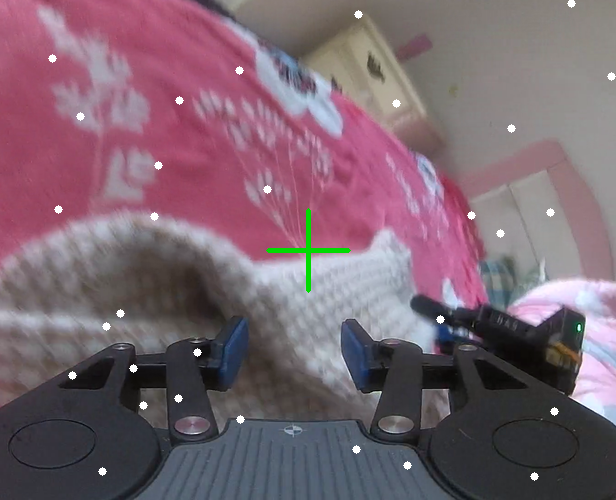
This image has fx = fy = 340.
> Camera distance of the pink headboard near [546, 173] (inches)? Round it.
about 41 inches
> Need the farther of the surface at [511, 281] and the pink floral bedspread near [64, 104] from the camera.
the surface at [511, 281]
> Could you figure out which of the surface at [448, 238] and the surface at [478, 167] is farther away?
the surface at [478, 167]
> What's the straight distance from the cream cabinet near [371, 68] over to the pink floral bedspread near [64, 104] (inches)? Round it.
about 48 inches
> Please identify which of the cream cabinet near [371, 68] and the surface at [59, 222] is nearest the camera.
the surface at [59, 222]
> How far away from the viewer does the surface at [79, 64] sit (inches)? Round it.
about 7 inches
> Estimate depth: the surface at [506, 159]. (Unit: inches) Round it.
about 45 inches
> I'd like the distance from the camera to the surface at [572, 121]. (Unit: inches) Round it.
about 39 inches
